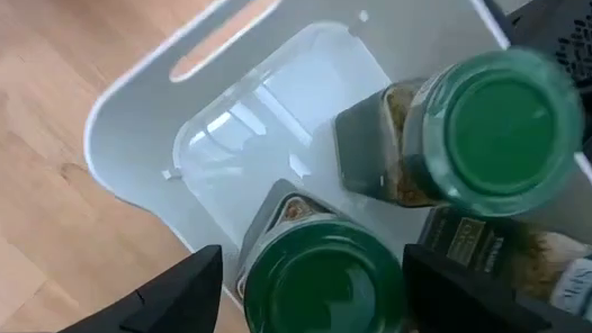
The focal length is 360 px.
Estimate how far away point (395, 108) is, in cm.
11.5
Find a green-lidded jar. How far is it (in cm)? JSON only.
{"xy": [463, 138], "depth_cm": 9.2}
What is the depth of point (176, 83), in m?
0.142
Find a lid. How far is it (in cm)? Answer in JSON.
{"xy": [325, 289], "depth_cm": 9.6}
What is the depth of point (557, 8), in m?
0.481
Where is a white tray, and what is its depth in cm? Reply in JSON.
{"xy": [195, 140], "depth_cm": 19.6}
